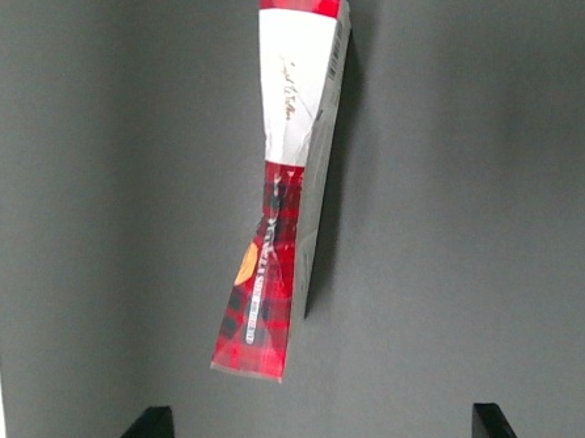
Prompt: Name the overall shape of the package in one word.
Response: Elongated

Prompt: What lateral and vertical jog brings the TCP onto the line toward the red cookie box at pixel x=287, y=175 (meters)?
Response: left by 0.022; up by 0.072

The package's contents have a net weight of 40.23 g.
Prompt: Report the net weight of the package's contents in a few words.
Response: 40.23 g

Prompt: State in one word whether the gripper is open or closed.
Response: Open

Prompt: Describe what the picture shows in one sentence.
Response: A long, narrow package with red, white and plaid patterning sits against a plain grey surface, with two dark gripper tips at the bottom edge.

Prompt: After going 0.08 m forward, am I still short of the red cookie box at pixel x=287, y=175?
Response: yes

